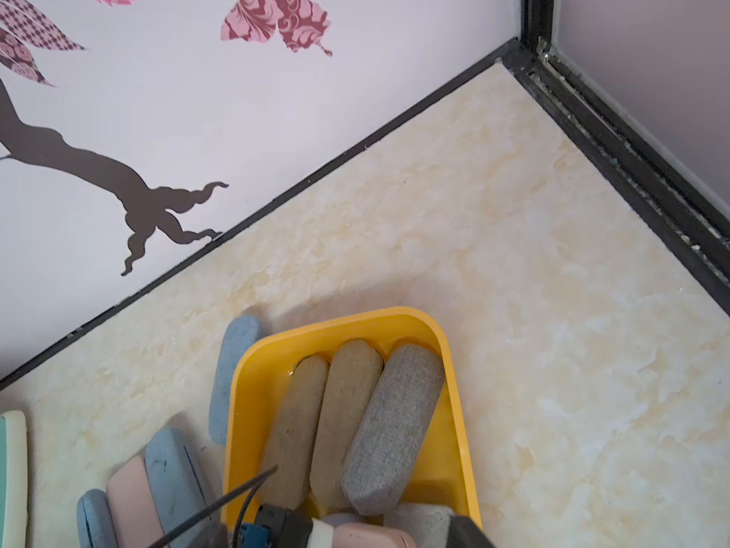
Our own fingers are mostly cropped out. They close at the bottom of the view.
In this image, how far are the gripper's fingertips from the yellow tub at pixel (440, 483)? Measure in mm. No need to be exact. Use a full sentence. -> The Euclidean distance from the gripper fingertips to the yellow tub at pixel (440, 483) is 323 millimetres.
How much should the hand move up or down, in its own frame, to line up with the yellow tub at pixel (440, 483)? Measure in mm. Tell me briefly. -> The gripper should go 216 millimetres down.
